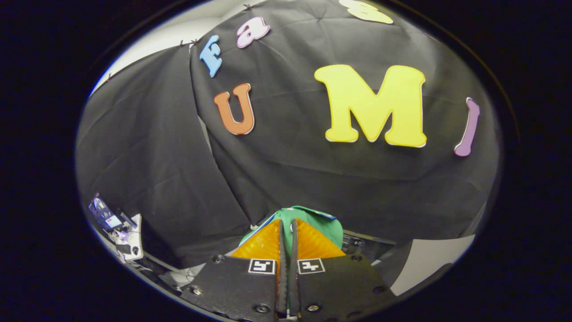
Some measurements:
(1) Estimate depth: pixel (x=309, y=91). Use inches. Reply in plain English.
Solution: Maybe 16.9 inches.
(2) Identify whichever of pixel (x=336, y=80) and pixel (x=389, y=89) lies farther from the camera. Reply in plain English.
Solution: Pixel (x=336, y=80) is the more distant one.
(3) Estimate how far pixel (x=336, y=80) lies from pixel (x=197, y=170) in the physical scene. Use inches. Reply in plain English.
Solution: ~40.1 inches
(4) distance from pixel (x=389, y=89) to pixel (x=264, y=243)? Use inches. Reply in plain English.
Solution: Roughly 19.4 inches.
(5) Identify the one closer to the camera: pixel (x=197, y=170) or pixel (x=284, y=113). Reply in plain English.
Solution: It's pixel (x=284, y=113).
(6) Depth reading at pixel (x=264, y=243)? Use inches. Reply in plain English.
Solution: Maybe 3.6 inches.
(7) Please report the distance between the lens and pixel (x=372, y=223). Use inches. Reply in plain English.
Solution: I'd estimate 24.0 inches.
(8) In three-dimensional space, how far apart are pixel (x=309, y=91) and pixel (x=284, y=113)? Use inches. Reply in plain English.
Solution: I get 5.8 inches.
